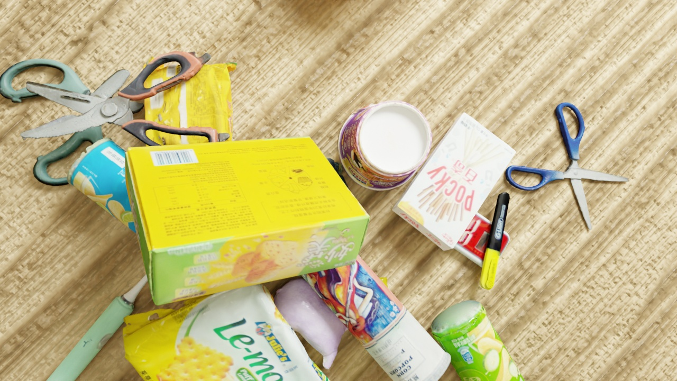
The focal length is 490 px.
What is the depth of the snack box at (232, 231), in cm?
49.9
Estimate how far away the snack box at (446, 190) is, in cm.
60.1
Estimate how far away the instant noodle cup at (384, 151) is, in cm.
57.5
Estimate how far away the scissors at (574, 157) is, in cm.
63.7
